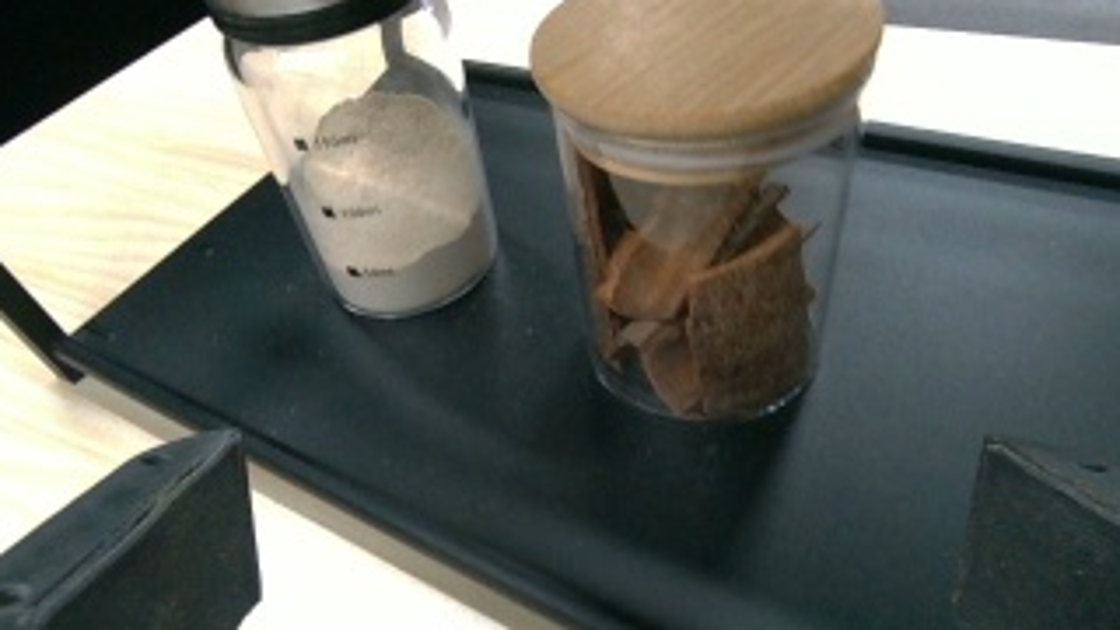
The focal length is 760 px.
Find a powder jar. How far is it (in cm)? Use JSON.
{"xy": [369, 159], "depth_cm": 19.4}
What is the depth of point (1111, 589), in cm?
6.9
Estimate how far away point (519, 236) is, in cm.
25.6
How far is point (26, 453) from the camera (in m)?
0.240
